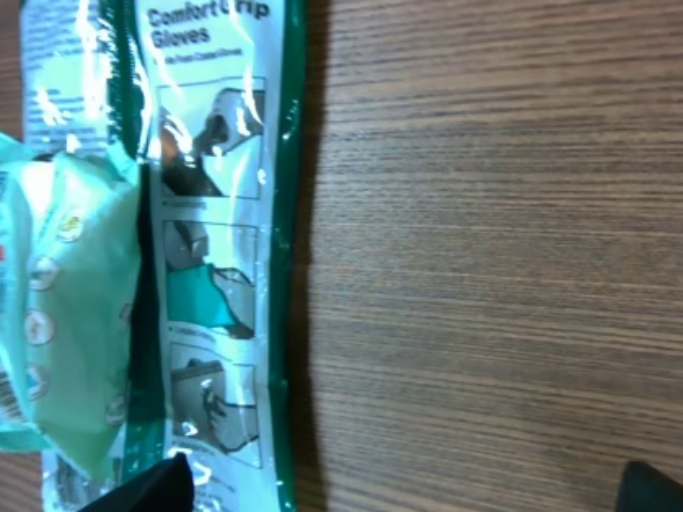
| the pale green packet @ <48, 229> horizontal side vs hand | left |
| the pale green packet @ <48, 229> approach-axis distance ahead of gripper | 0.10 meters |
